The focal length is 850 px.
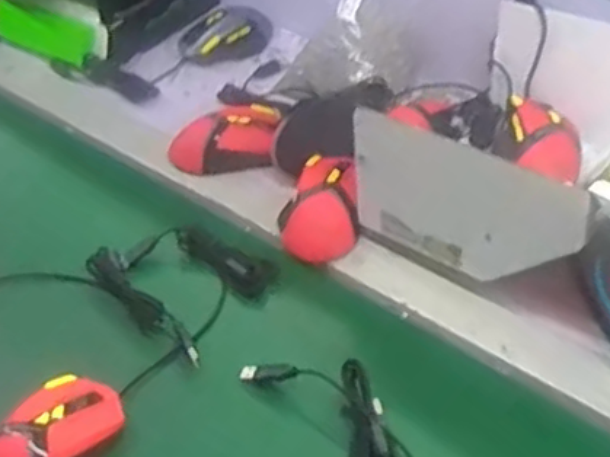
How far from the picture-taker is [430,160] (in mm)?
665

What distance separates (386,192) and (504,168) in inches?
4.73

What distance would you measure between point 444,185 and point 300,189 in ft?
0.53

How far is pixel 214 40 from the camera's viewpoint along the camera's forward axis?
1.02 m

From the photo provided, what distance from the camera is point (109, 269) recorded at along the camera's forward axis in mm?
739

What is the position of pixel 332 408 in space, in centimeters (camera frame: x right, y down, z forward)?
(2.1, 13.9, 64.9)

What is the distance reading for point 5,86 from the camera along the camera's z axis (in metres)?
1.05

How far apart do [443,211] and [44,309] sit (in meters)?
0.36

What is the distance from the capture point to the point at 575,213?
1.913 feet

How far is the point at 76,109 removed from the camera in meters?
0.99

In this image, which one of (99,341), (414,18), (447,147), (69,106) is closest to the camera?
(447,147)

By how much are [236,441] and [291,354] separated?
0.09 meters

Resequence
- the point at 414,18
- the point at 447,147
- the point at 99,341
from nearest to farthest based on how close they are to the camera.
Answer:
the point at 447,147 < the point at 99,341 < the point at 414,18

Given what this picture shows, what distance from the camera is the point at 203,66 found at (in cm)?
101.2

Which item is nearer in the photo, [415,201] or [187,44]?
[415,201]

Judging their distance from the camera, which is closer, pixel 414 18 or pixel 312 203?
pixel 312 203

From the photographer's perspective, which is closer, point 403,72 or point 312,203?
point 312,203

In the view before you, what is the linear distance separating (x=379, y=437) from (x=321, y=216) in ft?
0.75

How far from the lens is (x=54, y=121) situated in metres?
0.98

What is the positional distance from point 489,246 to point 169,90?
1.557 feet

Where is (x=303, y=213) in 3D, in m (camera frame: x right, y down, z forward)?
(-0.001, -0.013, 0.754)

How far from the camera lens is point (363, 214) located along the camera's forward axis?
0.74 meters

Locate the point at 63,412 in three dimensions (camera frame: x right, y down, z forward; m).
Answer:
(-0.181, 0.138, 0.623)
